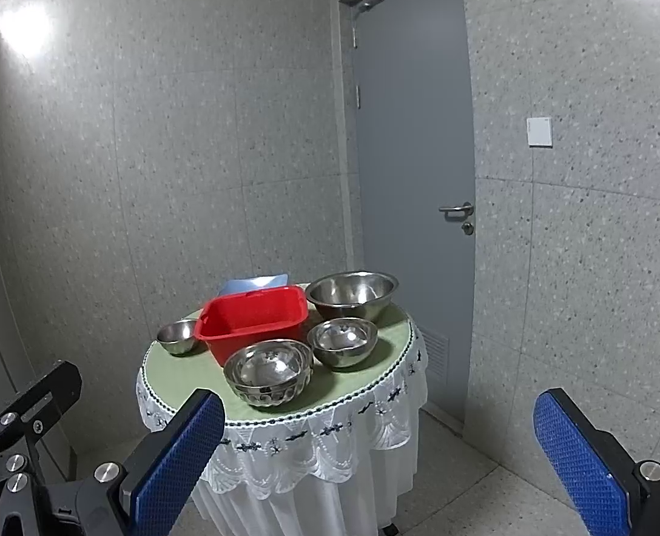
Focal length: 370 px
What's the camera depth reading for the spot at pixel (347, 310), in cm?
=> 70cm
Give me the range from the camera to the spot at pixel (316, 184). In cm, please.
=> 194cm
From where this photo was taken, how far away is the spot at pixel (437, 420), in cm?
=> 163cm
How much further from the lens than the spot at pixel (235, 390) is the spot at pixel (449, 340), in cm?
=> 105cm
Seen from the camera, which is farther off, the spot at pixel (653, 385) or the spot at pixel (441, 244)?
=> the spot at pixel (441, 244)
